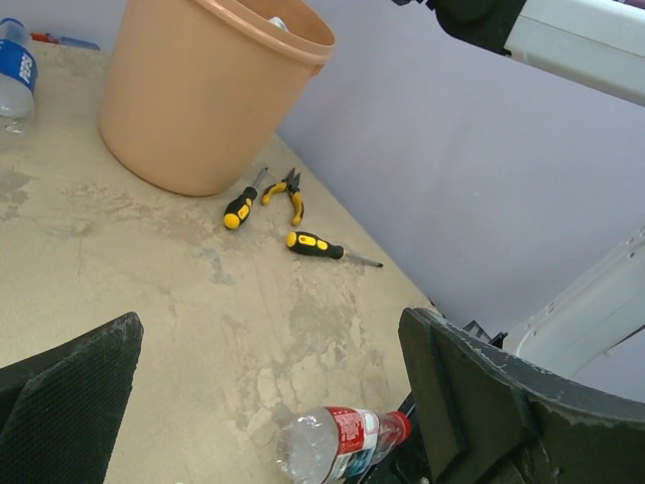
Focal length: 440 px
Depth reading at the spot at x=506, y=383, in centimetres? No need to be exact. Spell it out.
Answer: eight centimetres
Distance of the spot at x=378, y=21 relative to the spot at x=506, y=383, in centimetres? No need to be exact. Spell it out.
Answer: seventy-nine centimetres
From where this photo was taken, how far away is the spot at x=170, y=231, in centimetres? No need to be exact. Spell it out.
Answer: fifty-one centimetres
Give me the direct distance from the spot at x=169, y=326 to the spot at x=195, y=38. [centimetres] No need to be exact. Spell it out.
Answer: twenty-eight centimetres
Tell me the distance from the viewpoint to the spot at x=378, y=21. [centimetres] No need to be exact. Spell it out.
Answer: seventy-six centimetres
